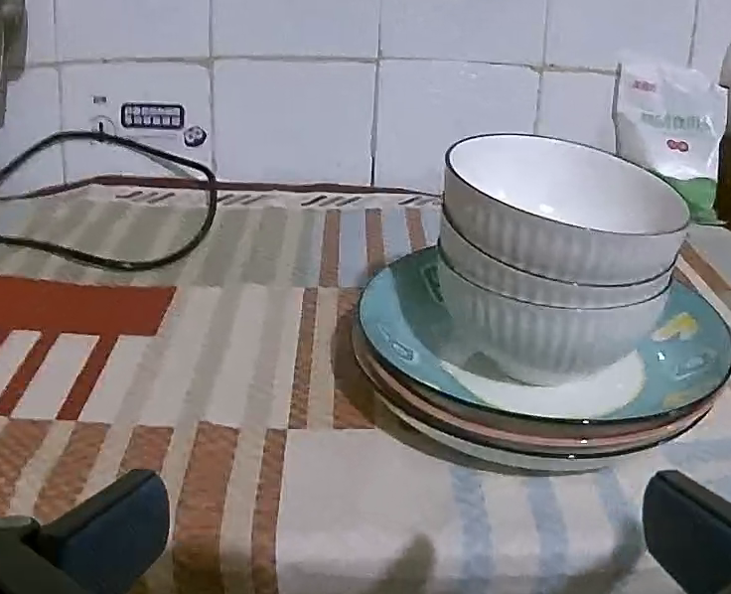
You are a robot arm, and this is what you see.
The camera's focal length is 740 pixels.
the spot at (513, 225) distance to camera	0.303m
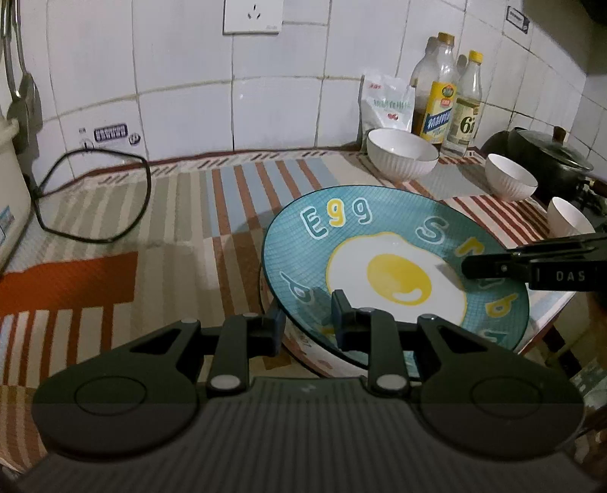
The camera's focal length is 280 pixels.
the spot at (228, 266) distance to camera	0.278m
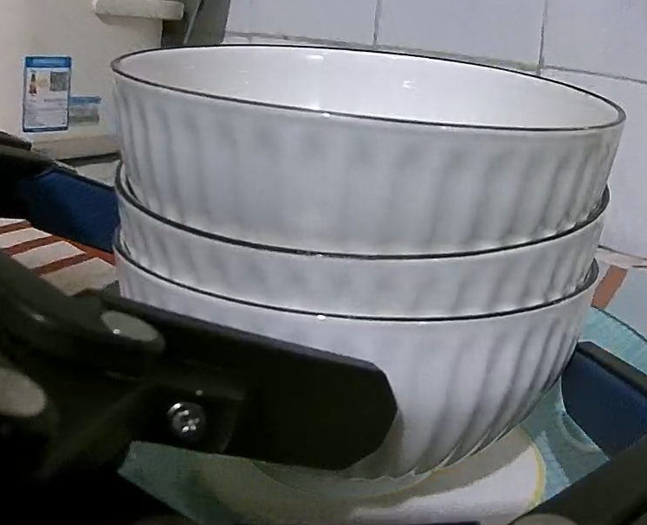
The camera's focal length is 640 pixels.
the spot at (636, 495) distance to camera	0.063m
